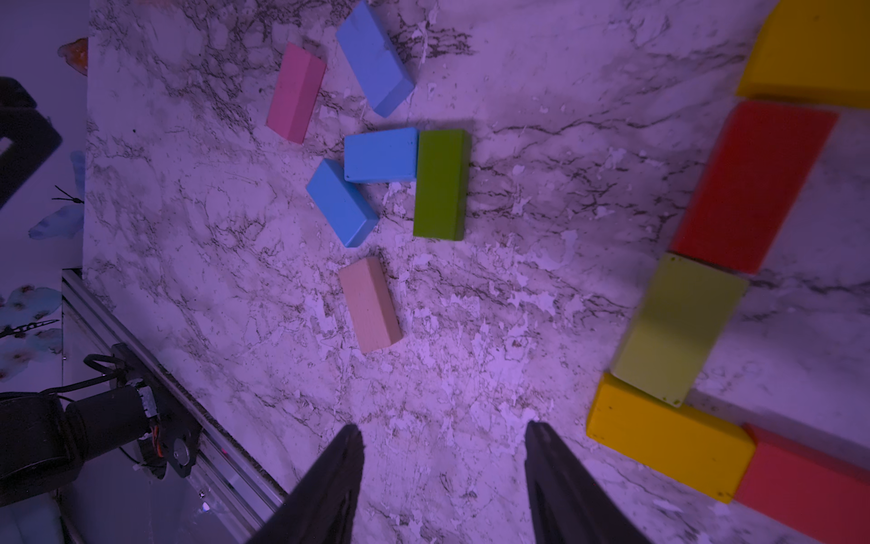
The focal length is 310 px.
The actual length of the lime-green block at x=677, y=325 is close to 6.0cm.
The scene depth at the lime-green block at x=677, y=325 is 13.8cm.
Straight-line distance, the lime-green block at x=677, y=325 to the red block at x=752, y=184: 6.1cm.
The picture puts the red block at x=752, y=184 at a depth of 12.3cm.
